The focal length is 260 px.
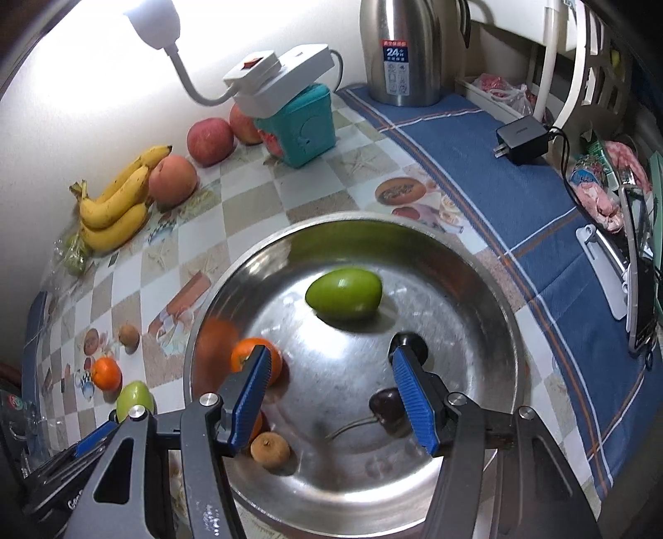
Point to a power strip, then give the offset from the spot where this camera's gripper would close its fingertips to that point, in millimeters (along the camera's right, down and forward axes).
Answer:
(293,77), offset (-36, -235, 53)

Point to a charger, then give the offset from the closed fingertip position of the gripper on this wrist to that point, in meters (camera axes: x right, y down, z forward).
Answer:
(522, 139), offset (0.228, -0.210, 0.070)

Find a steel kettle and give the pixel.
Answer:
(400, 50)

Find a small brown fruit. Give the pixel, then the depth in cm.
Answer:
(270, 449), 13.8 cm

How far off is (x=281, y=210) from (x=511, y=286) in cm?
22.8

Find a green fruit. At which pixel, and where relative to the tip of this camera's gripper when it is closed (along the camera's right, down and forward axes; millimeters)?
(344, 299), offset (8, -27, 38)

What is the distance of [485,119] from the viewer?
27.9cm

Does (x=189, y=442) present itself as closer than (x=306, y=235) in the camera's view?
Yes

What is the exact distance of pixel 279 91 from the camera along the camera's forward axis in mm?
182

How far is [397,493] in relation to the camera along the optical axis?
0.124m

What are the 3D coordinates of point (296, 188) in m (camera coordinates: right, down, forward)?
(-0.037, -0.105, 0.260)

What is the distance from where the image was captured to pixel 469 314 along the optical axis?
162 mm

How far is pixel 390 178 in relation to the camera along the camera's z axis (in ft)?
0.798

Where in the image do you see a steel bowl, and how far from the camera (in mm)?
(489, 282), 147 mm

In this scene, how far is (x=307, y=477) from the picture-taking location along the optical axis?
14.3cm

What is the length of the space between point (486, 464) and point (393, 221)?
0.178m

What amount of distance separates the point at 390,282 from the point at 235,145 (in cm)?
32.7

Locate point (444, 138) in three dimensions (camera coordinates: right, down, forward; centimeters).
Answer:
(14.7, -18.9, 26.5)

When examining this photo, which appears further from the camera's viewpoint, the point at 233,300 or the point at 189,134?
the point at 189,134

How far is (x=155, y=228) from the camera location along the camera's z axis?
0.285m

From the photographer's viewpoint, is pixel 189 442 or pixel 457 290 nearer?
pixel 189 442

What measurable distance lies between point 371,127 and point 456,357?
299 mm

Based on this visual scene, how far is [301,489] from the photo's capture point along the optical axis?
0.136m
